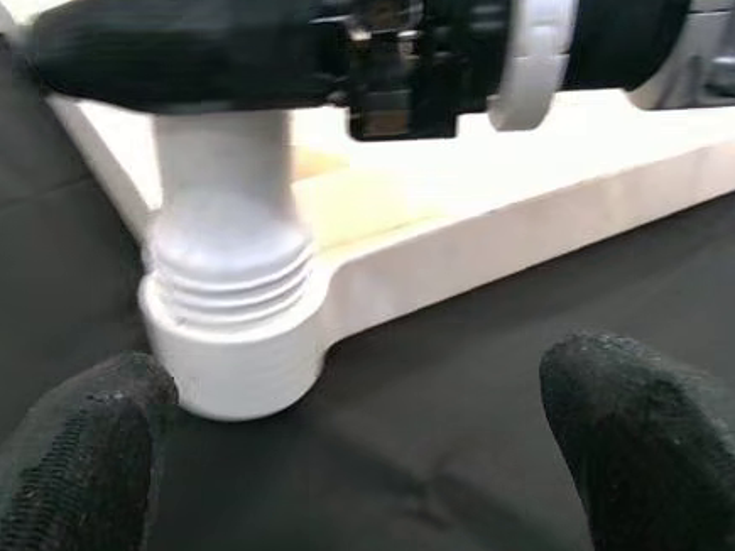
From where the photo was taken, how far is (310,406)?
0.223m

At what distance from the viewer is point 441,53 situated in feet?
0.409

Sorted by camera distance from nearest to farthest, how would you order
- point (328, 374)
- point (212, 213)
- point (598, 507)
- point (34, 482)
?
1. point (34, 482)
2. point (598, 507)
3. point (212, 213)
4. point (328, 374)

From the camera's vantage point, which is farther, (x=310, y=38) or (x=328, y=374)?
(x=328, y=374)

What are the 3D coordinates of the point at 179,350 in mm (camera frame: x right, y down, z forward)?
(-55, 22, 196)

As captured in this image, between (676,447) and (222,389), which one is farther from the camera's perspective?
(222,389)

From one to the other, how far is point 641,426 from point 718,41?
0.089 meters

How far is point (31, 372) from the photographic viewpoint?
0.227 m

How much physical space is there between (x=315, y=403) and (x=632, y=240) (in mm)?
169

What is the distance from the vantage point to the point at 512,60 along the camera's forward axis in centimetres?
12.7

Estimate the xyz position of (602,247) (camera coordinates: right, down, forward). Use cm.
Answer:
(10.0, -1.2, 30.4)

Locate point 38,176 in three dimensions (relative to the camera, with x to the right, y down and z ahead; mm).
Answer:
(-160, -48, 322)

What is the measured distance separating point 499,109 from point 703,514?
8.7cm

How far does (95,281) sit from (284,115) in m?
0.137

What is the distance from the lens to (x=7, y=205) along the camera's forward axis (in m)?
0.302

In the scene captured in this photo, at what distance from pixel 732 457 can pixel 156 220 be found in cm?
15.7

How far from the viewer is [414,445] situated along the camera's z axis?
0.716 ft

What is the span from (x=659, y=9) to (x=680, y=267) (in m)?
0.194

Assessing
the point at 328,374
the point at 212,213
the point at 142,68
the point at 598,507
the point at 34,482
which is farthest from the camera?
the point at 328,374

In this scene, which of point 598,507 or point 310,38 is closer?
point 598,507

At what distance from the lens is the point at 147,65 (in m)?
0.122

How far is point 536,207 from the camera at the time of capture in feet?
0.855

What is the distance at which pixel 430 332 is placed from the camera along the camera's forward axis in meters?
0.251
